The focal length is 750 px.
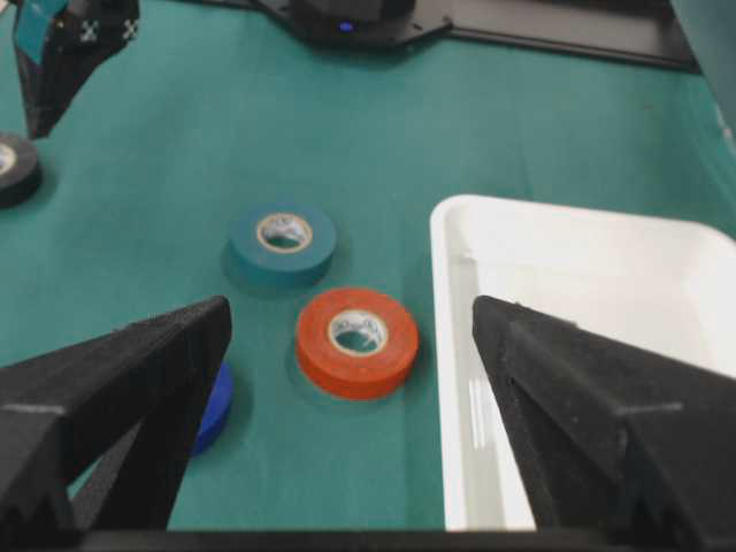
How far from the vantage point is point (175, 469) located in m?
0.125

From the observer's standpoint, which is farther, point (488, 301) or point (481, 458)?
point (481, 458)

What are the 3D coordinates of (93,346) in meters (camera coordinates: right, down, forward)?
(-0.041, 0.009, 0.114)

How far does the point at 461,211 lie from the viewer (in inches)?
19.76

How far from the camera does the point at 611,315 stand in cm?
50.7

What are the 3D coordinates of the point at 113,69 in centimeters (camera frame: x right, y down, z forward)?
(-20.7, -17.8, 61.5)

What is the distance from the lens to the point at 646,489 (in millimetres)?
82

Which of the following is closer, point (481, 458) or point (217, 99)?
point (481, 458)

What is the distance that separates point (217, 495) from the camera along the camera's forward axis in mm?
376

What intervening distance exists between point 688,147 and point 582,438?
648mm

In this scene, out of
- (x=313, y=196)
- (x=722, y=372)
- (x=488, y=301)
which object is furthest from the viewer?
(x=313, y=196)

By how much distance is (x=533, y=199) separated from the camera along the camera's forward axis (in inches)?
23.03

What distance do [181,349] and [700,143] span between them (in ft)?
2.201

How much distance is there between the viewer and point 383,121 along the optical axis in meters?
0.626

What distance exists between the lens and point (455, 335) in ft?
1.448

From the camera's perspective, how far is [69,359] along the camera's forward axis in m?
0.107

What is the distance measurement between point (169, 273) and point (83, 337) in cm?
6.9

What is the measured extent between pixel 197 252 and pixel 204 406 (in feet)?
1.180

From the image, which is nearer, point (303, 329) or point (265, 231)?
point (303, 329)

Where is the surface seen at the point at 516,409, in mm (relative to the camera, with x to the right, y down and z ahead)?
(27, 22, 132)

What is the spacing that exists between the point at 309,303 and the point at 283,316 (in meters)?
0.021

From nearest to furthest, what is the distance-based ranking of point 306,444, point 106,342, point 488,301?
point 106,342 < point 488,301 < point 306,444

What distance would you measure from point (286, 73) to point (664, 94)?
1.224 ft
